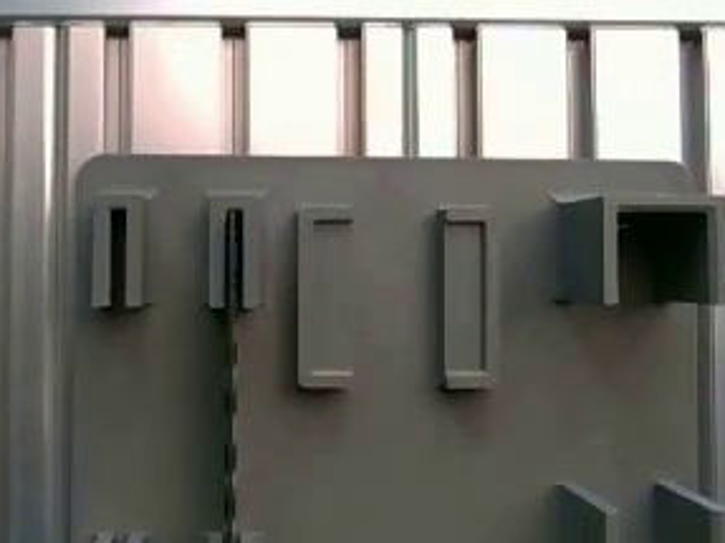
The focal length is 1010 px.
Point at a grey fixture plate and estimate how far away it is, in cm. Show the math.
Position in the image: (463, 392)
Edge pixels: (72, 481), (696, 484)
Size in the image = sqrt((696 - 72)^2 + (484 - 481)^2) = 624 px
Actual size ≈ 20.7 cm
Depth = focal length * actual size / size in the image = 1010 * 20.7 / 624 = 33.5 cm
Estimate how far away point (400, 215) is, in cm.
33.3
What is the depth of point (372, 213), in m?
0.333
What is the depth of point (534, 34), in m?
0.345
